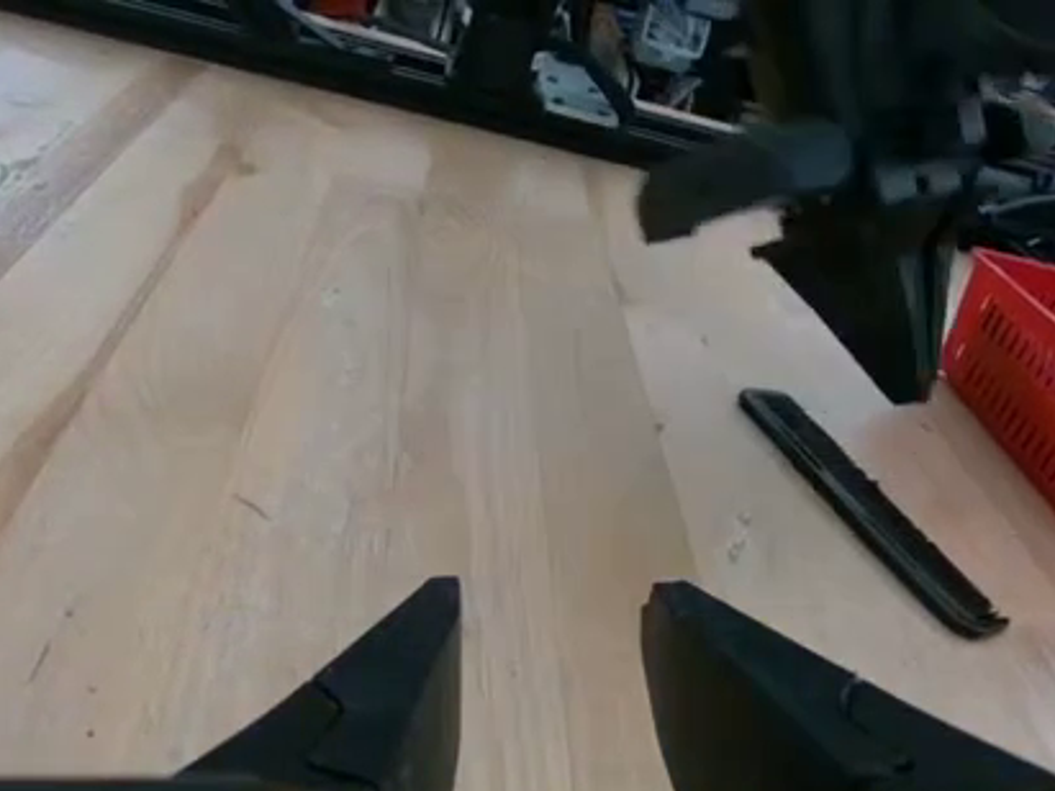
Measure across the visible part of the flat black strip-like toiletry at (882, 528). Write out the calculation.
Actual size ≈ 12.3 cm
Endpoints: (748, 390), (988, 636)
Apparent size = √((988 − 748)² + (636 − 390)²) = 344 px
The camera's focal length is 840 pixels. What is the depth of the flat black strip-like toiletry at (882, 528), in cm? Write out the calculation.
Distance from the camera = focal length × actual size ÷ apparent size = 840 × 12.3 ÷ 344 = 30.0 cm
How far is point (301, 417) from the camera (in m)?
0.264
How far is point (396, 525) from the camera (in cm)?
23.6
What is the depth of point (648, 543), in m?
0.257
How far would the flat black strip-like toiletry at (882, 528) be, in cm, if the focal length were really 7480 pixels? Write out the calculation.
Distance from the camera = focal length × actual size ÷ apparent size = 7480 × 12.3 ÷ 344 = 267.5 cm
